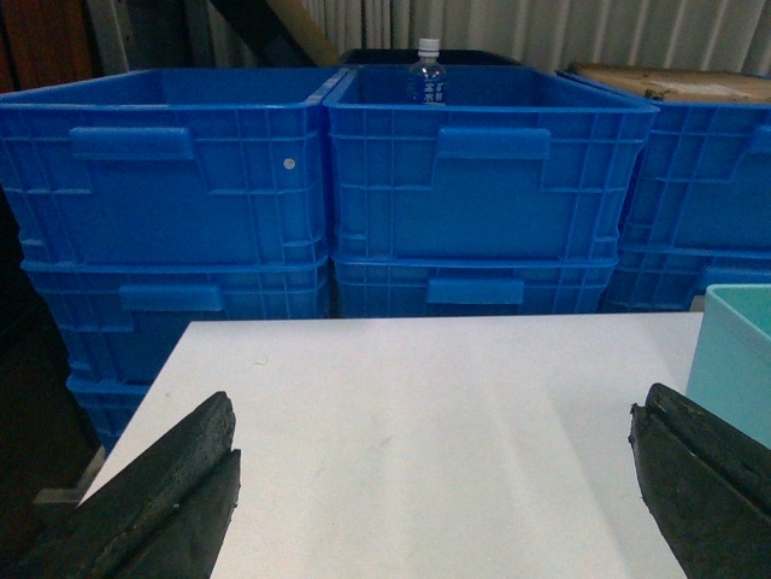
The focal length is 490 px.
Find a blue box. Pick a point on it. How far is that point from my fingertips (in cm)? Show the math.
Where the fingertips would meet: pixel (438, 411), depth ≈ 10.0 cm
Blue box: pixel (515, 171), depth ≈ 47.5 cm
Ahead = object depth - fingertip depth = 47.5 - 10.0 = 37.5 cm
Right of the fingertips ≈ 10.8 cm
Down from the fingertips ≈ -14.9 cm
Distance = sqrt(ahead^2 + right^2 + down^2) = sqrt(37.5^2 + 10.8^2 + (-14.9)^2) = 41.8 cm
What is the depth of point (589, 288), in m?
0.545
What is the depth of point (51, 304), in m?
0.523
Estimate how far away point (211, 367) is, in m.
0.450
